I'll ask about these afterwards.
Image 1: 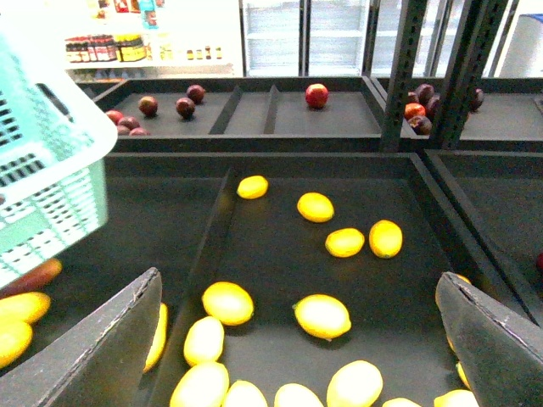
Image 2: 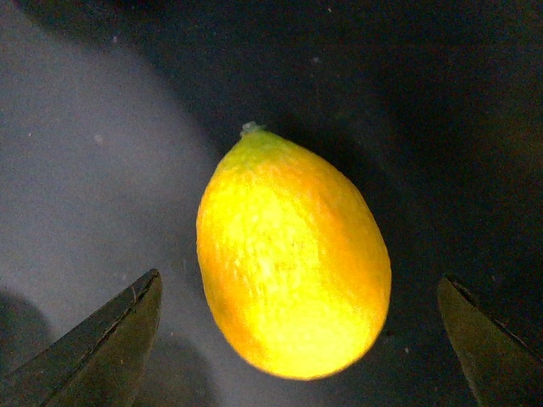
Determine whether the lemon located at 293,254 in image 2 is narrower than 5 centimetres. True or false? False.
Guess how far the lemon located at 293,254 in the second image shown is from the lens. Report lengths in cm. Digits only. 9.0
